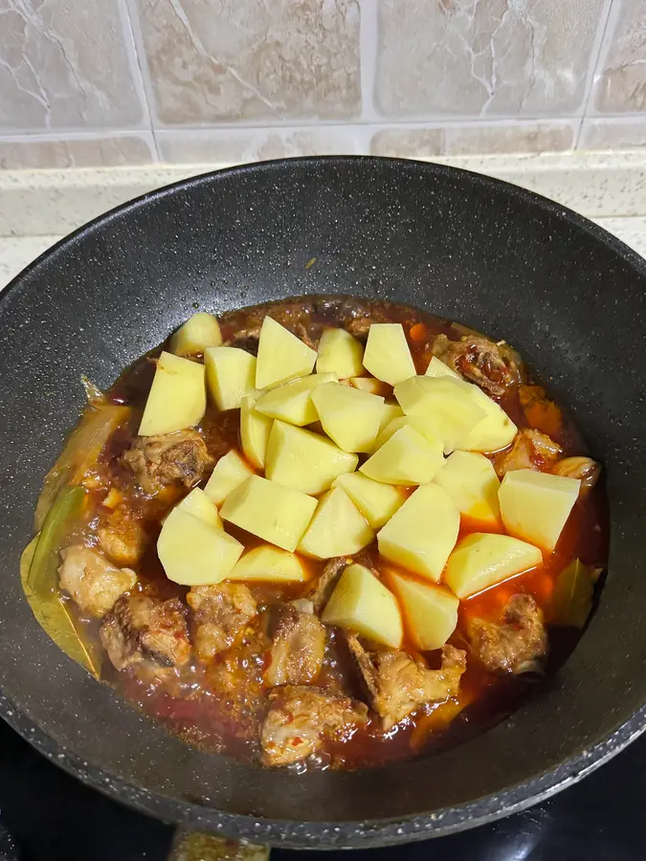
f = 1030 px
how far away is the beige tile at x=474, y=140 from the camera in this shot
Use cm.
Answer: about 68.2 cm
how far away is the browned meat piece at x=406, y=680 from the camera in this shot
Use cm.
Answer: about 48.0 cm
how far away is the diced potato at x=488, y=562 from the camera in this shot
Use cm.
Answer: about 51.3 cm
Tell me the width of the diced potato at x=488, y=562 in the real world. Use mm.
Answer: about 27 mm
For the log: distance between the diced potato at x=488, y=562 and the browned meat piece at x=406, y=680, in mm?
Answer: about 75 mm
